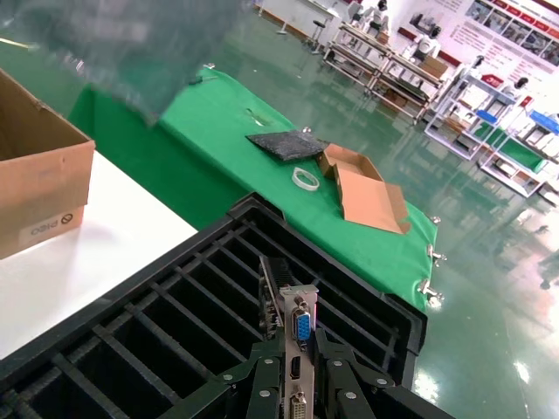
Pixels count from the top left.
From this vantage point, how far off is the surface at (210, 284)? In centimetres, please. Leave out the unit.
44.6

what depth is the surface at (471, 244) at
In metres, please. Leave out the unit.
3.399

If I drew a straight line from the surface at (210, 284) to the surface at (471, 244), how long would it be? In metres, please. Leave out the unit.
3.569

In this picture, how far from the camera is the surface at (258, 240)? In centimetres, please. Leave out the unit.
53.8

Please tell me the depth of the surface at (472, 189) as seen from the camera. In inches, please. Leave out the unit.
189.0

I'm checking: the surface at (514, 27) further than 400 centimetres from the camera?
yes

